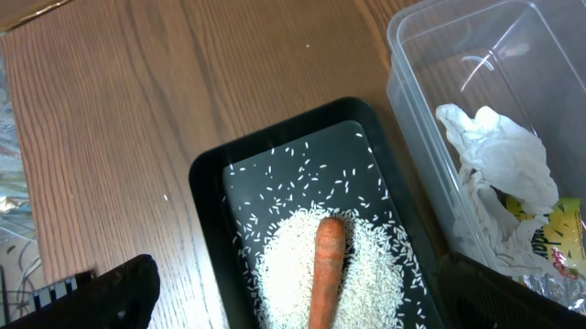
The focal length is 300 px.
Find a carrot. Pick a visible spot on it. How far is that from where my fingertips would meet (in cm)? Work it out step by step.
Where the fingertips would meet: at (292, 270), depth ≈ 9.5 cm
Carrot: at (330, 238), depth ≈ 26.6 cm
Forward = object depth - fingertip depth = 26.6 - 9.5 = 17.1 cm
Right of the fingertips ≈ 3.3 cm
Down from the fingertips ≈ 3.2 cm
Distance = sqrt(forward^2 + right^2 + down^2) = sqrt(17.1^2 + 3.3^2 + 3.2^2) = 17.7 cm
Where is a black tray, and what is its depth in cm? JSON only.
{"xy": [326, 127], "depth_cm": 31.0}
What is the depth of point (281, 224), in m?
0.30
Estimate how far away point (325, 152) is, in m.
0.31
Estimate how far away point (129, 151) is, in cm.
34.8
